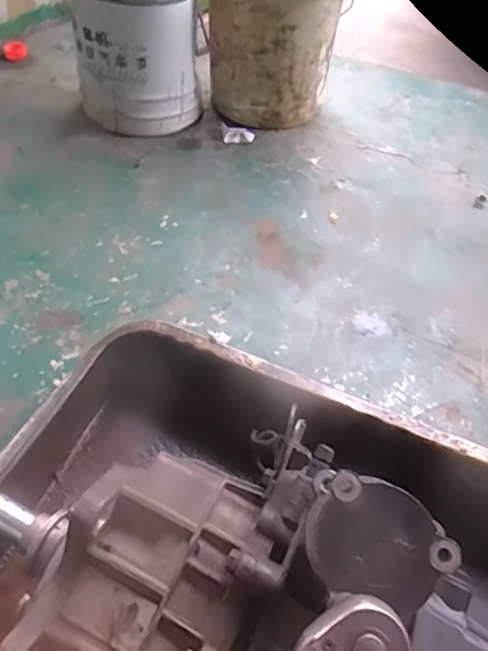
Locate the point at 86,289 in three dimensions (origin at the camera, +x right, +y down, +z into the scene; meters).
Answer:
(-0.232, -0.054, 0.791)

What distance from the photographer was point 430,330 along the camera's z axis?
0.785m

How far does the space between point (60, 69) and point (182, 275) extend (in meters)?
0.706

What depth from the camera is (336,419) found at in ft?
1.883

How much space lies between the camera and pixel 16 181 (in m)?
0.931

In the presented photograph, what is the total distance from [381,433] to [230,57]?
78.9 cm

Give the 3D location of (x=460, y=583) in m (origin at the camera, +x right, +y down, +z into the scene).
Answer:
(0.152, 0.180, 0.395)

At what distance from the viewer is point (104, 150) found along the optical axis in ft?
3.306

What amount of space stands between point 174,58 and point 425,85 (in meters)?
0.633

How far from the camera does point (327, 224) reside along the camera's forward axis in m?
0.925

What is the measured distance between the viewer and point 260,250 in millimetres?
870

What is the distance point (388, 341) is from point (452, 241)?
0.880 feet

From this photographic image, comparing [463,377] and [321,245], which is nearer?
[463,377]

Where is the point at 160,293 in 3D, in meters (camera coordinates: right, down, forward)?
(-0.124, -0.049, 0.797)

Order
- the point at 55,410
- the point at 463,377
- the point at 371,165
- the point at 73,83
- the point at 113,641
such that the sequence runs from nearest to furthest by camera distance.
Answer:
1. the point at 113,641
2. the point at 55,410
3. the point at 463,377
4. the point at 371,165
5. the point at 73,83

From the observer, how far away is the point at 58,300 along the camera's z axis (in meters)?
0.773

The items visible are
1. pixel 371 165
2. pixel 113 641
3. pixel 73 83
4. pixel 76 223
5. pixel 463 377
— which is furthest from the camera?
pixel 73 83

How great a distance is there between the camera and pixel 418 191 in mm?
999

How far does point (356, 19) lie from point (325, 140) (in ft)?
3.209

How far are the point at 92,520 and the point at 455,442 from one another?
0.367m

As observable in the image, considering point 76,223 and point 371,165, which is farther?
point 371,165

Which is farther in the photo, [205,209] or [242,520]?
[205,209]

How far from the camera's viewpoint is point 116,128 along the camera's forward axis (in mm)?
1038
